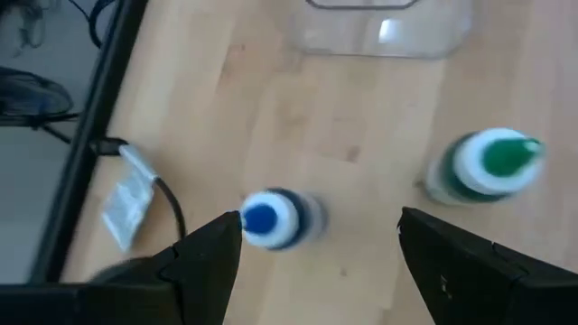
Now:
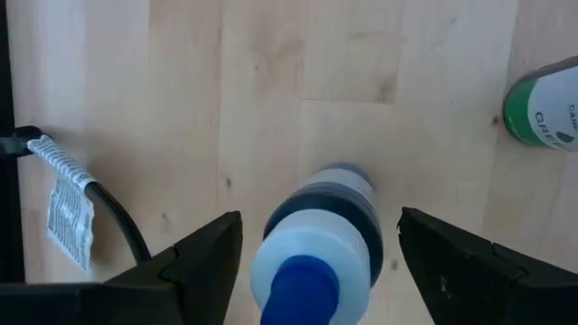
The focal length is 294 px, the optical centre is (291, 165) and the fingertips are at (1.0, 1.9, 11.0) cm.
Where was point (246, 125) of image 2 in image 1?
[263, 160]
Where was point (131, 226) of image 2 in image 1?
[179, 211]
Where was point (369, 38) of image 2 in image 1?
[347, 121]
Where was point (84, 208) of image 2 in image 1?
[143, 196]
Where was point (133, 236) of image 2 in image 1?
[178, 218]
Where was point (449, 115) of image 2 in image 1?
[389, 175]
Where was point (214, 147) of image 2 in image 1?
[239, 171]
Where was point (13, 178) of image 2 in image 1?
[92, 170]
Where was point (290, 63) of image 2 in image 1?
[298, 128]
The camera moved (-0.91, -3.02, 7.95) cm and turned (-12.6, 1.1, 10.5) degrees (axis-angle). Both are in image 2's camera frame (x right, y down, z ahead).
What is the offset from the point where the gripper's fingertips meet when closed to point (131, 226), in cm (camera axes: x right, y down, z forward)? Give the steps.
Match in image 1: (179, 211)
Lens distortion: small
Corrected for the turn = (179, 211) rotated by (12.6, -1.1, -10.5) degrees = (179, 166)
Disparity in y = 166 - 226 = -60 px
Pixels from centre = 166 - 165 = 1 px
Depth = (focal length * move down - pixels from centre * move ahead) / disparity = (294 * (-3.02) - 1 * 7.95) / (-60) = (-887.88 - 7.95) / (-60) = -895.83 / (-60) = 14.9 cm
Right of the camera = (x - centre x) * depth / focal length = (131 - 291) * 14.9 / 294 = -8.1 cm
Down from the camera = (y - centre y) * depth / focal length = (226 - 165) * 14.9 / 294 = 3.1 cm
Offset = (right, down, depth) - fingertips = (-8.1, 3.1, 14.9) - (1.0, 1.9, 11.0) = (-9.1, 1.2, 3.9) cm
Is that point where the fingertips would close? no
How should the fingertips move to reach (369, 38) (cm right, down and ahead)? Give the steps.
Match in image 1: (347, 121)
Lens distortion: small
Corrected for the turn = (347, 121) rotated by (12.6, -1.1, -10.5) degrees = (329, 42)
Disparity in x = 329 - 369 = -40 px
Pixels from centre = 329 - 291 = 38 px
Depth = (focal length * move right - pixels from centre * move ahead) / disparity = (294 * (-0.91) - 38 * 7.95) / (-40) = (-267.54 - 302.1) / (-40) = -569.64 / (-40) = 14.2 cm
Right of the camera = (x - centre x) * depth / focal length = (369 - 291) * 14.2 / 294 = 3.8 cm
Down from the camera = (y - centre y) * depth / focal length = (38 - 165) * 14.2 / 294 = -6.1 cm
Offset = (right, down, depth) - fingertips = (3.8, -6.1, 14.2) - (1.0, 1.9, 11.0) = (2.8, -8.0, 3.2) cm
Is that point where the fingertips would close? no
